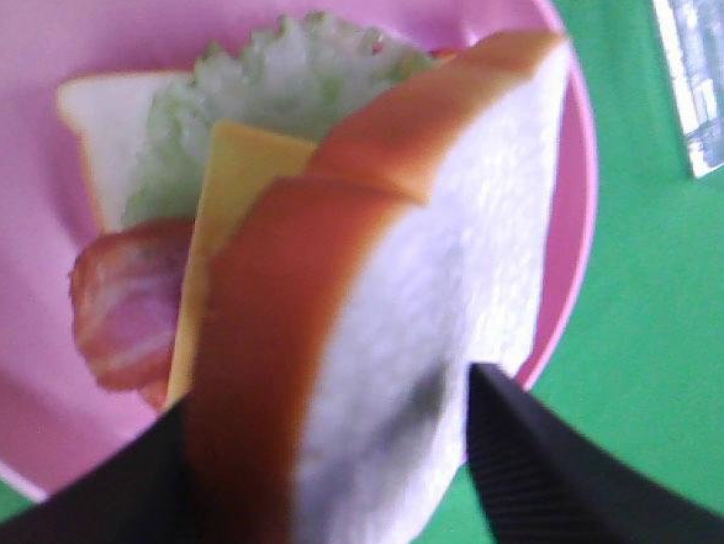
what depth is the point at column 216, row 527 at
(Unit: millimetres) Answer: 87 mm.
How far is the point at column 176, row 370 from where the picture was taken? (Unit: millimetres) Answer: 157 mm.
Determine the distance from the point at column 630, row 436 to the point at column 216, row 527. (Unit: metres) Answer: 0.275 m.
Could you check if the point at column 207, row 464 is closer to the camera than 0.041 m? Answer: No.
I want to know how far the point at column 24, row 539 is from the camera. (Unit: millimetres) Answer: 65 mm.
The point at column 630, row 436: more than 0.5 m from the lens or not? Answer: No.
